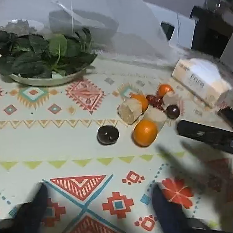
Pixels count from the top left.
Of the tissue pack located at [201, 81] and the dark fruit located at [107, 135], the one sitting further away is the tissue pack.
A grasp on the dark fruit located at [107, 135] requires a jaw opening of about 30 mm.
